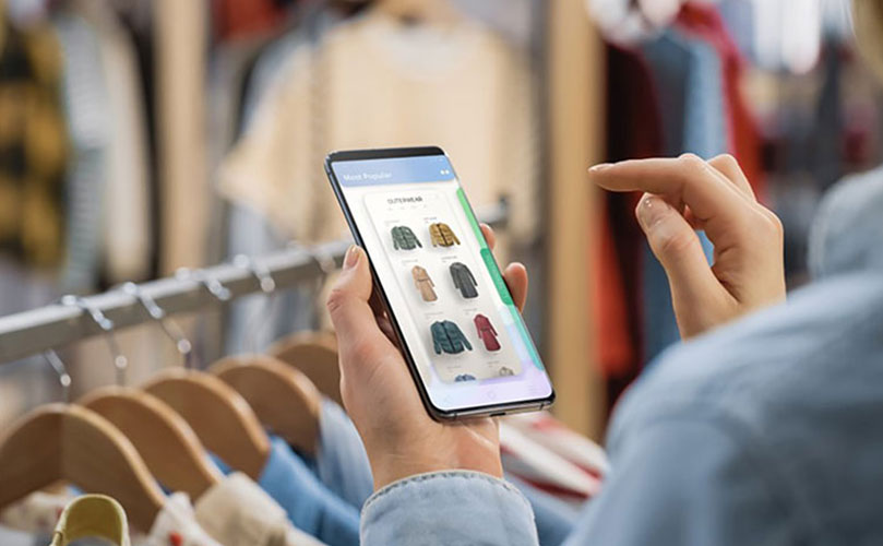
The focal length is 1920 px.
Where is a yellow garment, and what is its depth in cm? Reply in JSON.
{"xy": [390, 113], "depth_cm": 353.7}
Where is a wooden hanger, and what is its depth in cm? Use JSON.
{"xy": [157, 438], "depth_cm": 215.5}
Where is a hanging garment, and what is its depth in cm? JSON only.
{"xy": [621, 221], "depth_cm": 357.0}
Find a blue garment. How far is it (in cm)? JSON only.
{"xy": [681, 134], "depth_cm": 352.6}
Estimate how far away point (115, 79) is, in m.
3.439
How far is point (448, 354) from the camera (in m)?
1.955
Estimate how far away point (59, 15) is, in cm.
339.8
